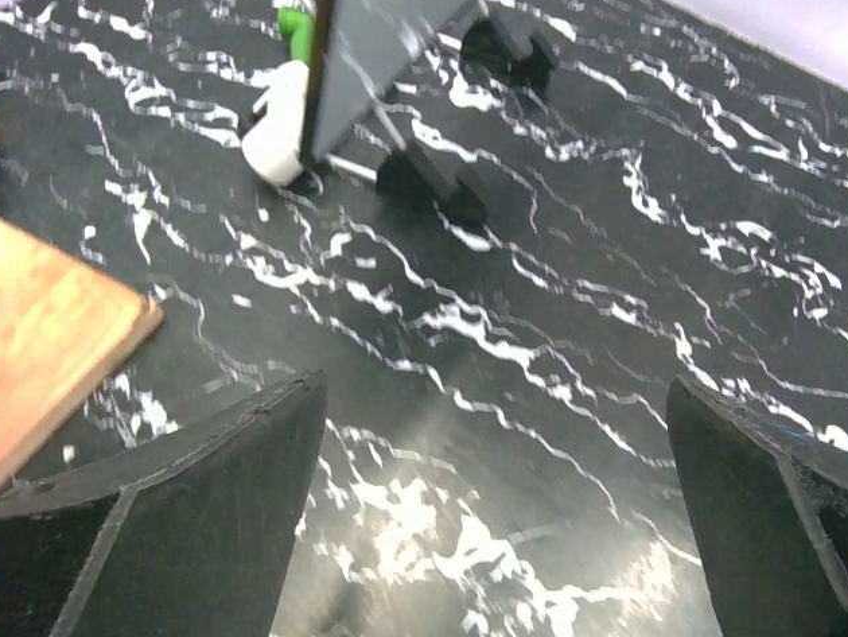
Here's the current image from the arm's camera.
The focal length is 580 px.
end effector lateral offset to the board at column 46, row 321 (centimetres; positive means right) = -21.4
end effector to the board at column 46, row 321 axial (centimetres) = 9.2
